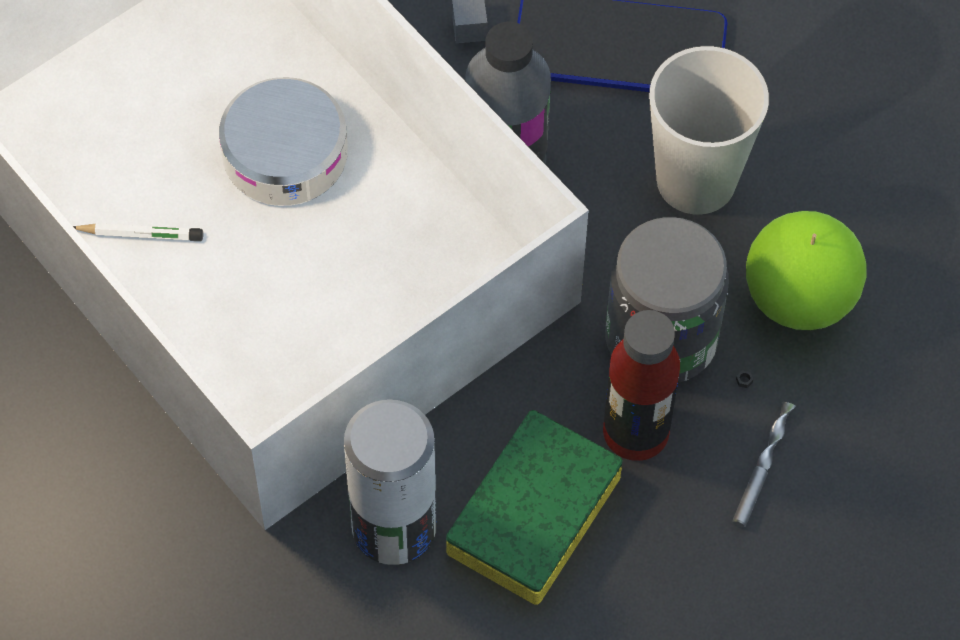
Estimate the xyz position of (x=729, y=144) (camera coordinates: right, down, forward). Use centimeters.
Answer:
(15.8, -11.1, 166.3)

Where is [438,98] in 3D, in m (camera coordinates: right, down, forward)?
(-0.027, -0.144, 1.708)

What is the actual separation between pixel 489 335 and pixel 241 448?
0.190 metres

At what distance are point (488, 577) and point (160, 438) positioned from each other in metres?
0.231

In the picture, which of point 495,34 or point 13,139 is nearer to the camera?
point 495,34

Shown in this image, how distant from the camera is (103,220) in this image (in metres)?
1.751

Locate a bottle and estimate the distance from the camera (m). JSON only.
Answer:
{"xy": [642, 387], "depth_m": 1.586}

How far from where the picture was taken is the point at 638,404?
1603mm

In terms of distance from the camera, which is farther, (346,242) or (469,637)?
(346,242)

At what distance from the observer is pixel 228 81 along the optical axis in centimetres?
180.4

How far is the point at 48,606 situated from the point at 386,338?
27.8 centimetres

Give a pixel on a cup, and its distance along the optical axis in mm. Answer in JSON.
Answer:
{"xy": [707, 113], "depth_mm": 1749}

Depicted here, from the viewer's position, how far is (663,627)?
5.317 ft

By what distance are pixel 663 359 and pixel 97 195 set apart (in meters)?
0.428

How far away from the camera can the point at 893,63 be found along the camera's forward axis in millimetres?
1818

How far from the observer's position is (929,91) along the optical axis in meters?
1.807

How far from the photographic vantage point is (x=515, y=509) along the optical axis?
1.628 meters

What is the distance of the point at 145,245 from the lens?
1743 millimetres
